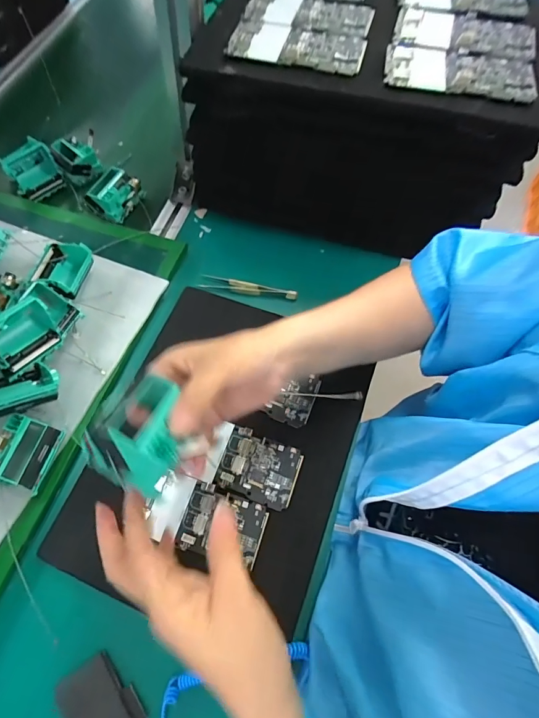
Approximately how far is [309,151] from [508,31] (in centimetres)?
20.8

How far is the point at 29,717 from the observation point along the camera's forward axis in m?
0.406

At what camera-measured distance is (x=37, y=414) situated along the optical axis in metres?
0.358

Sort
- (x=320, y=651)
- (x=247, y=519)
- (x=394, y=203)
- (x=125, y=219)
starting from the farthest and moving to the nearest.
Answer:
(x=125, y=219) > (x=394, y=203) > (x=247, y=519) > (x=320, y=651)

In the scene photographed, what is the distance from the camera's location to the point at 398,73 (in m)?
0.399

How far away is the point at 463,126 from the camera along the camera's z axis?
15.47 inches

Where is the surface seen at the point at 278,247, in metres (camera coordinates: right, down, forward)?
(0.003, -0.146, 0.543)

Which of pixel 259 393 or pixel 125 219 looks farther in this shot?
pixel 125 219

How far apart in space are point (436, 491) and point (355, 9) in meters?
0.500

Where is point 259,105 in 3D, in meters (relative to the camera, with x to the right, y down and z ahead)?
(-0.019, -0.249, 0.408)

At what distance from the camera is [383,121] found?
402 millimetres

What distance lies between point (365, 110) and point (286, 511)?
1.271 ft

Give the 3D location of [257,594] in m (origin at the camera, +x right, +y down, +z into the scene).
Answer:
(-0.010, 0.145, 0.214)

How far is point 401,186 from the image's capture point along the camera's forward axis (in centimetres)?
46.3

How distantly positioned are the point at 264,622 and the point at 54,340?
0.329 metres

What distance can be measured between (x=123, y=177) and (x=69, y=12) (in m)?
0.473

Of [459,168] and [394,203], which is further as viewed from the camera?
[394,203]

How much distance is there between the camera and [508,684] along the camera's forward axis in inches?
7.12

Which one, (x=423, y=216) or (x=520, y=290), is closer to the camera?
(x=520, y=290)

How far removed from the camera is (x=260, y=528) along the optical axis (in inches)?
13.73

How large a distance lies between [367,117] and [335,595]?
0.441 metres

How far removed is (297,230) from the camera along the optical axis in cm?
55.8

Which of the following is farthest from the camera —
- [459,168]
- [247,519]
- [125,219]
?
[125,219]
